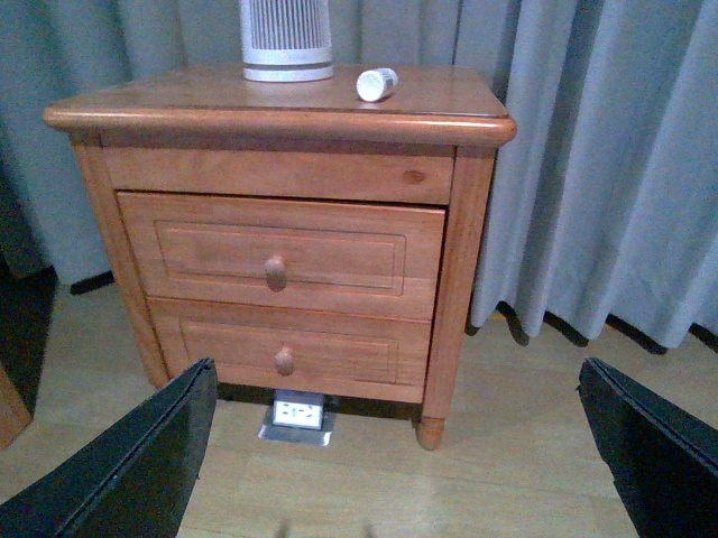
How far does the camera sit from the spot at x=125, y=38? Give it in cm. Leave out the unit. 78.5
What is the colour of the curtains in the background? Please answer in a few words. Greyish blue
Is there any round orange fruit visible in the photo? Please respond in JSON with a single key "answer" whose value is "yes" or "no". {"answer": "no"}
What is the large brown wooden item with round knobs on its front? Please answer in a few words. A chest of drawers
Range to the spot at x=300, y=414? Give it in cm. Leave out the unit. 72.6
